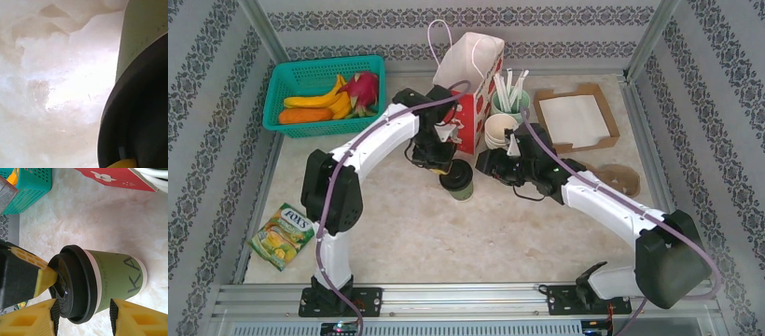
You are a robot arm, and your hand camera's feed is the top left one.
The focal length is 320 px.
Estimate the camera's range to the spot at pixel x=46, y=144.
22.9cm
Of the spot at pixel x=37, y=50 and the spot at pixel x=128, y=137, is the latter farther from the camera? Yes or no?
No
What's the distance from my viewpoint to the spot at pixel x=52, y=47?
19.4cm
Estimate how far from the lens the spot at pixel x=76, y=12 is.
18.4cm
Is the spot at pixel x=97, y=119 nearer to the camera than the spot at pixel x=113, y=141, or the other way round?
The spot at pixel x=113, y=141
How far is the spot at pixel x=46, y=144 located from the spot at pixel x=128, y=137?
14.5cm
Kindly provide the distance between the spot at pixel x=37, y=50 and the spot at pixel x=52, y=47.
0.9cm
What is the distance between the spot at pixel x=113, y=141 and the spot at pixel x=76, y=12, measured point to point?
10.7cm
